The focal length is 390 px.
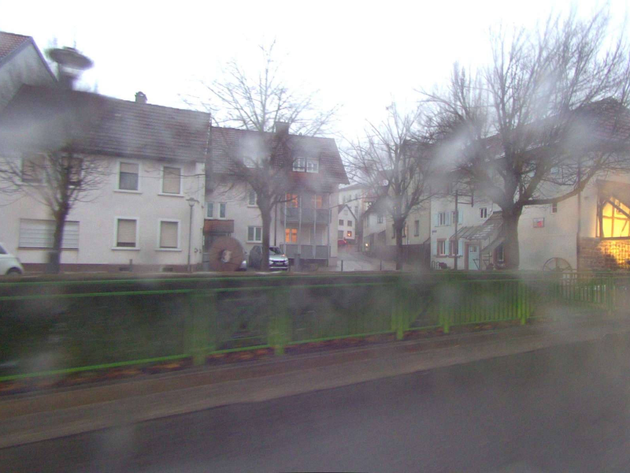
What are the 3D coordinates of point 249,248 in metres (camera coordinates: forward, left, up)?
(28.29, 4.77, -0.86)

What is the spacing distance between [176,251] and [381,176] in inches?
477

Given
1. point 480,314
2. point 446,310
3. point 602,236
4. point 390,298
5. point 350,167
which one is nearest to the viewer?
point 390,298

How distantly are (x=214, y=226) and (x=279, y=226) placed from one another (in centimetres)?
518

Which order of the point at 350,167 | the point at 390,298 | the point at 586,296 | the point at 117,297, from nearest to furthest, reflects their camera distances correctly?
the point at 117,297, the point at 390,298, the point at 586,296, the point at 350,167

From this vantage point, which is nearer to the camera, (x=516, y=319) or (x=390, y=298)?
(x=390, y=298)

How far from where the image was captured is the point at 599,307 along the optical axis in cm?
886

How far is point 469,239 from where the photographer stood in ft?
90.4

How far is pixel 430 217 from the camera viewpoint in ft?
105

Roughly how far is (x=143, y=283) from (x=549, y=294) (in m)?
7.52

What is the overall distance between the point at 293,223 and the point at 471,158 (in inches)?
833

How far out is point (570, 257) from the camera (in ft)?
66.9

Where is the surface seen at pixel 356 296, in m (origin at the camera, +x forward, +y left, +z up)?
(5.65, -0.61, -0.84)

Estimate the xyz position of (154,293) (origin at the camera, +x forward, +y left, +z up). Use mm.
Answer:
(4287, 1752, -604)

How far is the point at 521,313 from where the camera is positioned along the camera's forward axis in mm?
7389

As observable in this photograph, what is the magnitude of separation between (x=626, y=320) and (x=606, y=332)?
741mm

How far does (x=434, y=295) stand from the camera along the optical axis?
638cm

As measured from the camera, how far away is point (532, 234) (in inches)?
891

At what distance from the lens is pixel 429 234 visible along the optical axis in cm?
3195

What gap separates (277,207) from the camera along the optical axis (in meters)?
30.9

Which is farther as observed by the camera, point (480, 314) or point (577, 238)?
point (577, 238)

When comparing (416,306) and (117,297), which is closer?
(117,297)

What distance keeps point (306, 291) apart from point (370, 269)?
125 cm
